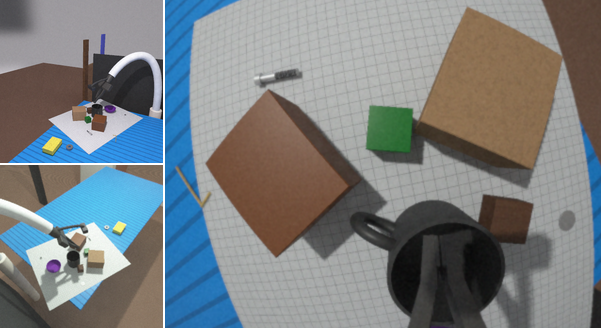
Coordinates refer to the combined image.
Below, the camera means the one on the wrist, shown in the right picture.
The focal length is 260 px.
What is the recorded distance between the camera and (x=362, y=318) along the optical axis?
250 mm

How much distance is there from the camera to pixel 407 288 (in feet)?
0.67

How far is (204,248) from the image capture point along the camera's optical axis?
0.854 feet

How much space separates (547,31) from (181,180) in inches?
18.64

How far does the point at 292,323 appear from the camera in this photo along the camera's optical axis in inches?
10.01

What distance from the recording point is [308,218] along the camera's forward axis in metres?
0.18

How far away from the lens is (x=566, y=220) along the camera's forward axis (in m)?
0.23

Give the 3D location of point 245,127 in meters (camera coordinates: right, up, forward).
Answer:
(-0.107, 0.026, 0.184)

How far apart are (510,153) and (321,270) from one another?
0.21 metres

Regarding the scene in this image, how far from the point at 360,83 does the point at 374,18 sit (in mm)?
74

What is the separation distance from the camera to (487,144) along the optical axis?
16.8 cm

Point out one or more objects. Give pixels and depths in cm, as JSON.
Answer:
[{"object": "box", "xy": [492, 93], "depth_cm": 16.8}, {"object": "mug", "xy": [469, 244], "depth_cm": 23.9}, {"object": "coin", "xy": [566, 220], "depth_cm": 23.5}, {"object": "cube", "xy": [389, 129], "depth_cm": 21.0}, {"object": "bolt", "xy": [274, 76], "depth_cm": 24.1}]

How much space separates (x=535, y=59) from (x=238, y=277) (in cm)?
36.7

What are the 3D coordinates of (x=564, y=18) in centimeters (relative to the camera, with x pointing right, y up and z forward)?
(100.2, 81.9, 106.4)

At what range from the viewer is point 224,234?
0.26 meters
